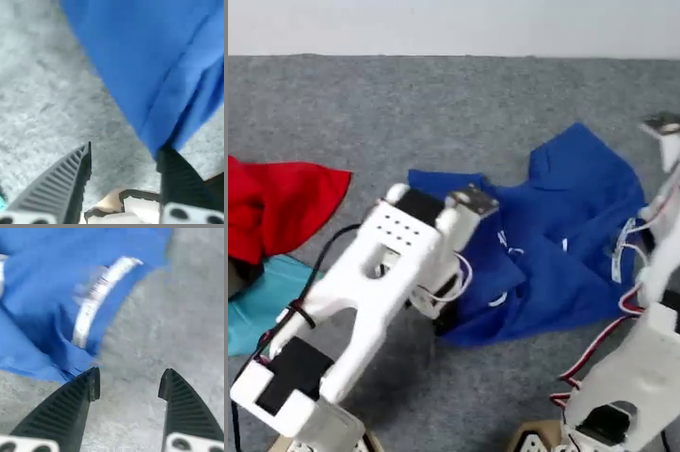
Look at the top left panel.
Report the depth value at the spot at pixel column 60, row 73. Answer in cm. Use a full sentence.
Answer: The spot at pixel column 60, row 73 is at a depth of 15.5 cm.
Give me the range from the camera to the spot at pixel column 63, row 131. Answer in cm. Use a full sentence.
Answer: The range from the camera to the spot at pixel column 63, row 131 is 18.4 cm.
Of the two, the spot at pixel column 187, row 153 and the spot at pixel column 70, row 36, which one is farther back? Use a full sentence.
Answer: Between the spot at pixel column 187, row 153 and the spot at pixel column 70, row 36, the more distant from the lens is the spot at pixel column 187, row 153.
